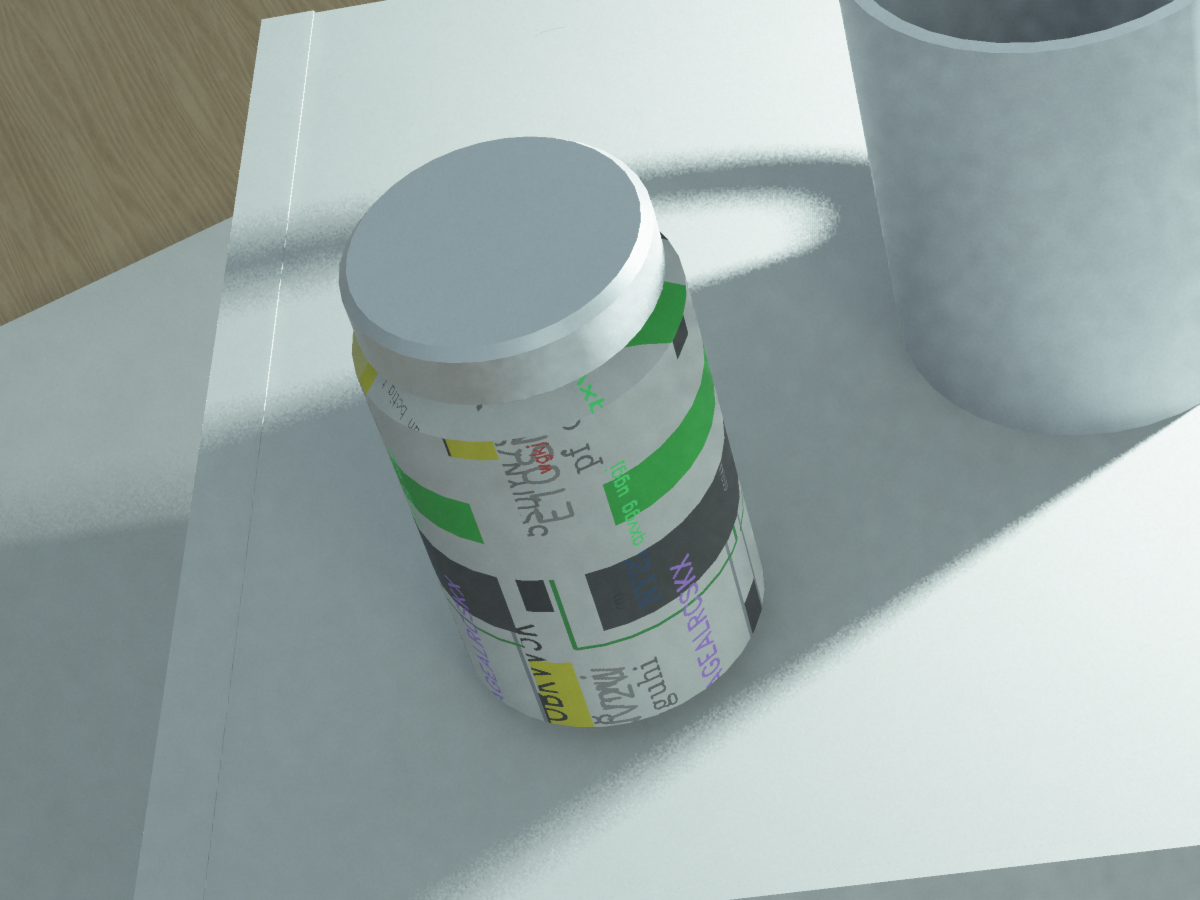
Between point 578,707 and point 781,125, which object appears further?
point 781,125

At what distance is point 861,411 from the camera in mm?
603

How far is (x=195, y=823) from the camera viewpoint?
0.563 metres

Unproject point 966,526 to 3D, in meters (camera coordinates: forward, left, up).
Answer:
(0.573, -0.078, -0.016)

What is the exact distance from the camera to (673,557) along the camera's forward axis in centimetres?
52.2

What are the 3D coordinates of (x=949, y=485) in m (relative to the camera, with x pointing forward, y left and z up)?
(0.582, -0.076, -0.008)

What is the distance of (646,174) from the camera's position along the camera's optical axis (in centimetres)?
67.3

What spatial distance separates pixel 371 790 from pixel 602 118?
0.211m

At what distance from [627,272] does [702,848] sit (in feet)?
0.401

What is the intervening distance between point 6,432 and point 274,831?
0.838 meters

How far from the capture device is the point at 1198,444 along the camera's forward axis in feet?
1.886

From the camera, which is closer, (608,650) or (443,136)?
(608,650)

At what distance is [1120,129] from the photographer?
52.1 centimetres

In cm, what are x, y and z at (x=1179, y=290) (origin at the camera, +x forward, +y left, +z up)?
(55.6, -12.0, 3.3)

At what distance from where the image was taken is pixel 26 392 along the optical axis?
4.511ft

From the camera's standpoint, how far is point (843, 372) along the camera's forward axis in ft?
2.008

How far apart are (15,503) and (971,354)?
0.830 m

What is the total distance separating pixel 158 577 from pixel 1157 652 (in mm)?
793

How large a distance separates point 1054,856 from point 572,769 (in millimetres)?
101

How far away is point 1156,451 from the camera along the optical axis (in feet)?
1.890

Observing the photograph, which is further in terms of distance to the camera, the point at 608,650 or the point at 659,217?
the point at 659,217
